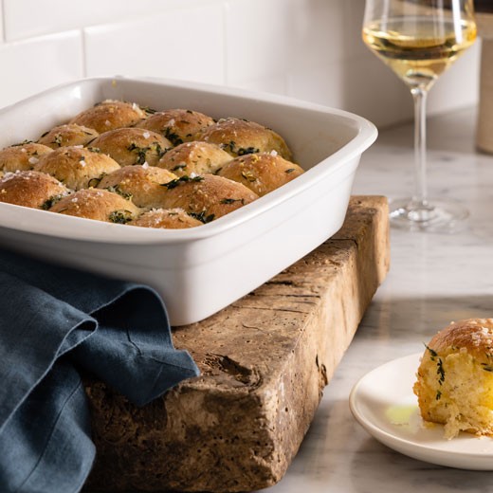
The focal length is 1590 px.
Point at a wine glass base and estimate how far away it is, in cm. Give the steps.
Location: (429, 215)
Edge pixels: (390, 213), (466, 217)
Span in the image = √((466 - 390)² + (217 - 213)²) = 76 px
Real span ≈ 7.3 cm
Depth = focal length · real span / span in the image = 1590 · 7.3 / 76 = 152.7 cm
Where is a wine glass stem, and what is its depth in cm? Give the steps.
Location: (420, 149)
Edge pixels: (419, 87), (421, 209)
Span in the image = √((421 - 419)² + (209 - 87)²) = 122 px
Real span ≈ 11.6 cm
Depth = focal length · real span / span in the image = 1590 · 11.6 / 122 = 151.2 cm
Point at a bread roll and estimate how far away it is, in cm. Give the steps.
Location: (207, 196)
Edge pixels: (163, 195), (257, 197)
Span in the image = √((257 - 163)² + (197 - 195)²) = 94 px
Real span ≈ 6.7 cm
Depth = focal length · real span / span in the image = 1590 · 6.7 / 94 = 113.3 cm
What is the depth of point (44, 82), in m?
1.396
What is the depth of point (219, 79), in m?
1.609
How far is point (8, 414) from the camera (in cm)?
98.5
